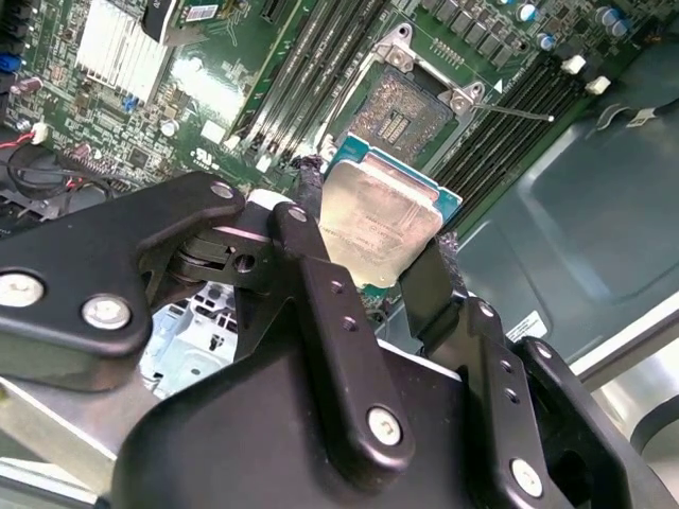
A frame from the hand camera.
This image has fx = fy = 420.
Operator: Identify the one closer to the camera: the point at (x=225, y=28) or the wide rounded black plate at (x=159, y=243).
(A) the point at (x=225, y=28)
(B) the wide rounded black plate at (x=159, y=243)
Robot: B
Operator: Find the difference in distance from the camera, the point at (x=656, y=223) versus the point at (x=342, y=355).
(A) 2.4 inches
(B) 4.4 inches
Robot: B
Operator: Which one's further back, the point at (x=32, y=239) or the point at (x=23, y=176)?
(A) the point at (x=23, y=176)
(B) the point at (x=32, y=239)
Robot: A
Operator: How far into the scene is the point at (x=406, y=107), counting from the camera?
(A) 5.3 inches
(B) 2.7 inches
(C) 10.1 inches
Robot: C
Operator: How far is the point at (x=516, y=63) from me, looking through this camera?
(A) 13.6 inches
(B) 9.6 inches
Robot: B
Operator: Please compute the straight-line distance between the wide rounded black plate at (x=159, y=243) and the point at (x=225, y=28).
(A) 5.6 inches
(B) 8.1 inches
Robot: B
